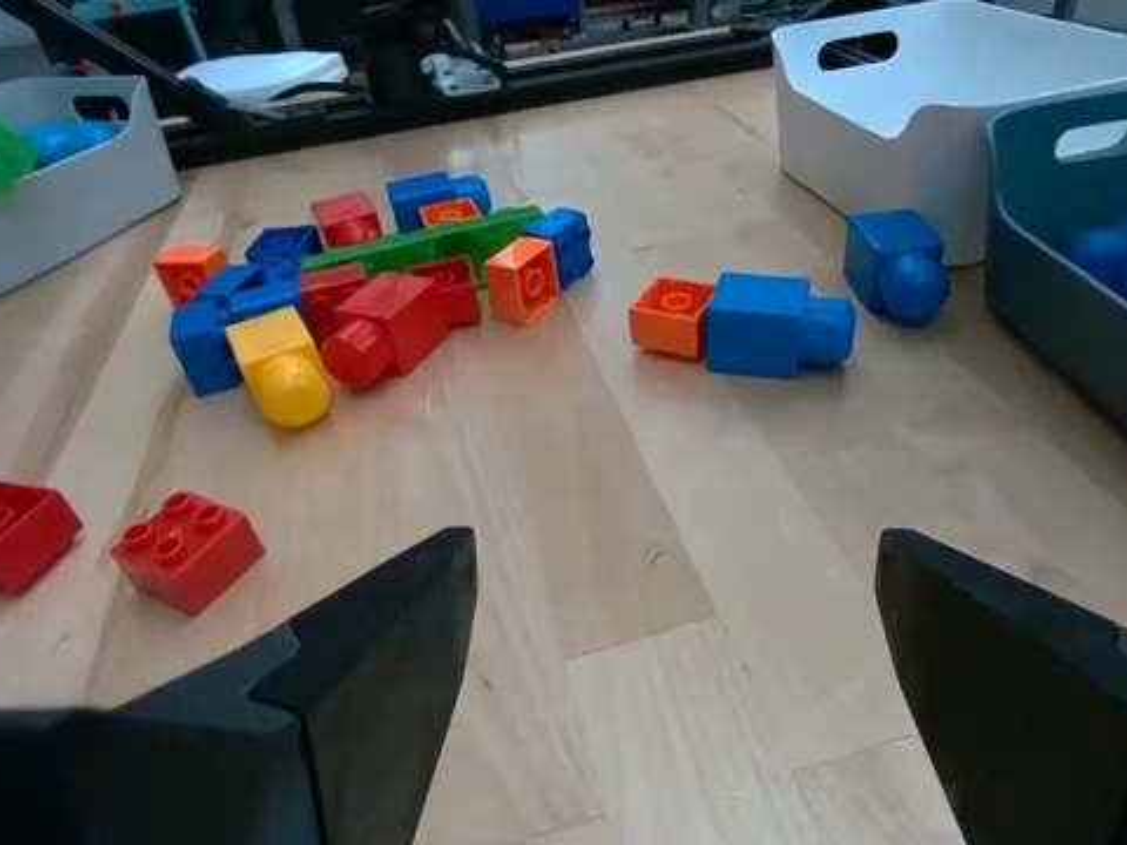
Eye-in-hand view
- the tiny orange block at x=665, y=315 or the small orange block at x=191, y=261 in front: The tiny orange block.
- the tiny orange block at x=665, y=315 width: 34 mm.
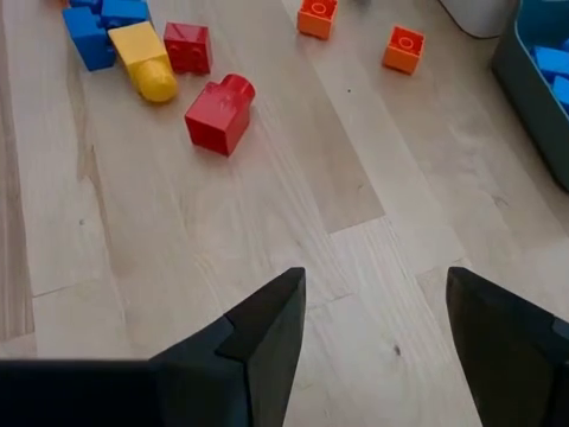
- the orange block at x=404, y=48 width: 32 mm.
